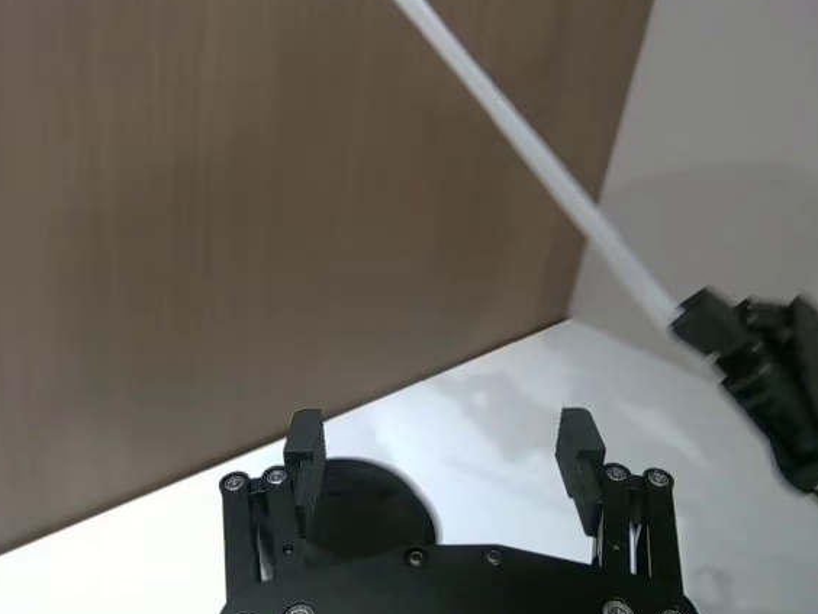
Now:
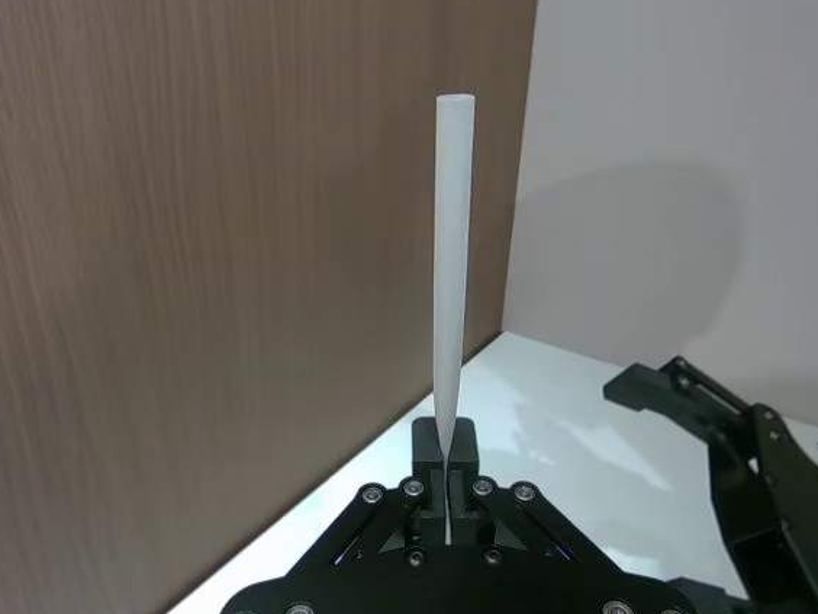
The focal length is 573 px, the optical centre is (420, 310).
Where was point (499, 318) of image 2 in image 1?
[566, 304]
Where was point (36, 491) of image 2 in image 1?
[163, 297]
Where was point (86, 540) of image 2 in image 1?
[187, 359]
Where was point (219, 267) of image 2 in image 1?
[337, 156]
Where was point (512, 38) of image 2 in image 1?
[626, 28]
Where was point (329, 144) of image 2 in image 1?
[447, 76]
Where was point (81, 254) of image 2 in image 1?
[238, 105]
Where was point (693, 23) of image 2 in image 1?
[808, 29]
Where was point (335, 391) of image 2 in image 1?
[408, 312]
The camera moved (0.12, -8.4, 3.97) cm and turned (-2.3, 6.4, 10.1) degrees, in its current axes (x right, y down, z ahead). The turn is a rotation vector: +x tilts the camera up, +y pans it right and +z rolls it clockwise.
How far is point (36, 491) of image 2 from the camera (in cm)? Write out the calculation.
Match in image 1: (163, 297)
Lens distortion: small
Without the rotation = (163, 297) rotated by (2.3, -6.4, -10.1) degrees = (82, 326)
Shift in y = 326 - 491 = -165 px
Pixels from centre = 326 - 310 = 16 px
Depth = (focal length × move down - pixels from centre × move ahead) / shift = (573 × (-8.4) - 16 × 3.97) / (-165) = (-4813.2 - 63.52) / (-165) = -4876.72 / (-165) = 29.6 cm
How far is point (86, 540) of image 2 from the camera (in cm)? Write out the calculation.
Match in image 1: (187, 359)
Lens distortion: small
Without the rotation = (187, 359) rotated by (2.3, -6.4, -10.1) degrees = (121, 386)
Shift in y = 386 - 540 = -154 px
Pixels from centre = 386 - 310 = 76 px
Depth = (focal length × move down - pixels from centre × move ahead) / shift = (573 × (-8.4) - 76 × 3.97) / (-154) = (-4813.2 - 301.72) / (-154) = -5114.92 / (-154) = 33.2 cm
